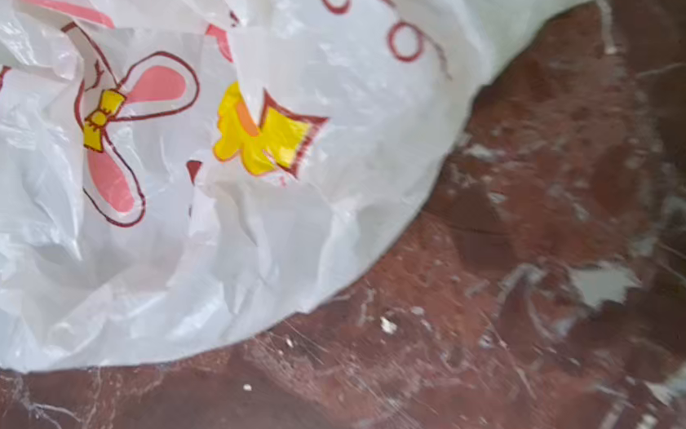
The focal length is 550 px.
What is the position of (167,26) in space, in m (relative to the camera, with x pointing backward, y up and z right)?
(-0.194, 0.058, -0.059)

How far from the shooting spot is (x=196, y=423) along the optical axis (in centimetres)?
22.9

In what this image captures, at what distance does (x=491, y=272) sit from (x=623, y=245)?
4.6 centimetres

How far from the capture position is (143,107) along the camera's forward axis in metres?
0.21

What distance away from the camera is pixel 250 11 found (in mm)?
153

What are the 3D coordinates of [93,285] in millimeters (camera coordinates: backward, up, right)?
(-213, -27, -96)

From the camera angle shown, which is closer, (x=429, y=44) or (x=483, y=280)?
(x=429, y=44)

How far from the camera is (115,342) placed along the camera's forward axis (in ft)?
0.64

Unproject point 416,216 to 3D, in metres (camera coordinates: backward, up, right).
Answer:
(-0.214, -0.002, 0.029)

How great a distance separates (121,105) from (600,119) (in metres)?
0.17

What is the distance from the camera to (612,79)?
20.0 centimetres

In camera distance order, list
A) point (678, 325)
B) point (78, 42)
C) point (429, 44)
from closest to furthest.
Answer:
point (429, 44) → point (678, 325) → point (78, 42)

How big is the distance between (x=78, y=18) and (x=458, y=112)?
0.13 meters

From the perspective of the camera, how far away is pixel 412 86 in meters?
0.15

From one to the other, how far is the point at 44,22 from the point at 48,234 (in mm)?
72

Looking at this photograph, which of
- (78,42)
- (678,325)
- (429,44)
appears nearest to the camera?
(429,44)

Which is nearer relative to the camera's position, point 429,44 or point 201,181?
point 429,44

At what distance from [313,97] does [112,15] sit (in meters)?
0.08

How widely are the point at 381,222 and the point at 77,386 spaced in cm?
16.6

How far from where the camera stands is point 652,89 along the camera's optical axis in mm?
195

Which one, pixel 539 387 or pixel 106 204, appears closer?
pixel 539 387

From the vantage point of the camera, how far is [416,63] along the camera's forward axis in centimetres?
14.6

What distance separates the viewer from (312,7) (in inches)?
5.79
